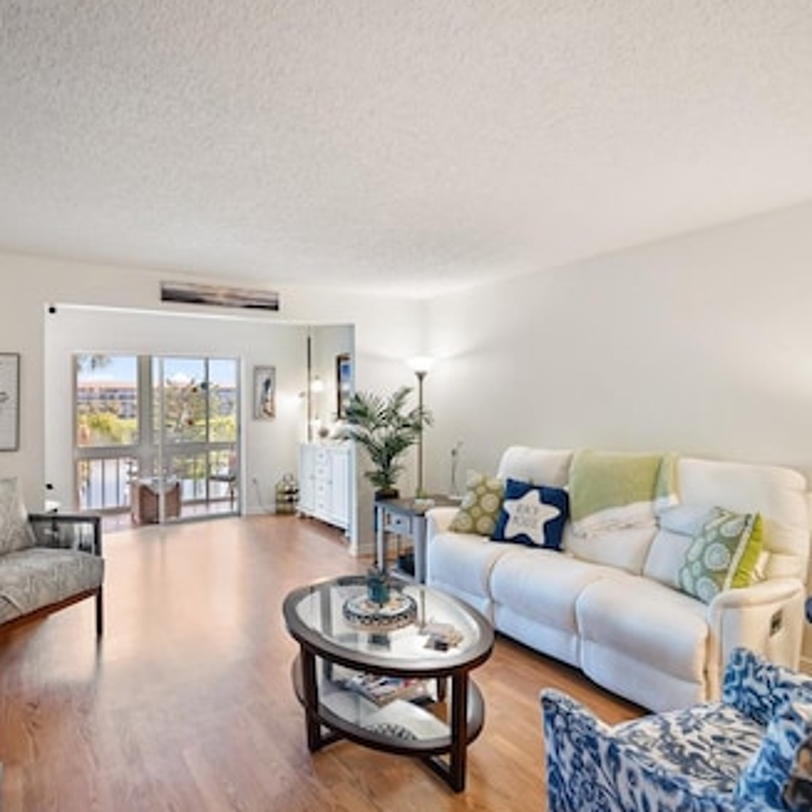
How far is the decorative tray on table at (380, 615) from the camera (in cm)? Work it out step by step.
Edge pixels: (342, 614), (417, 610)
Real size ≈ 30.9 cm
Apparent size = √((417 − 342)² + (614 − 610)²) = 75 px
Focal length ≈ 590 px
Distance = focal length × real size ÷ apparent size = 590 × 30.9 ÷ 75 = 243.1 cm
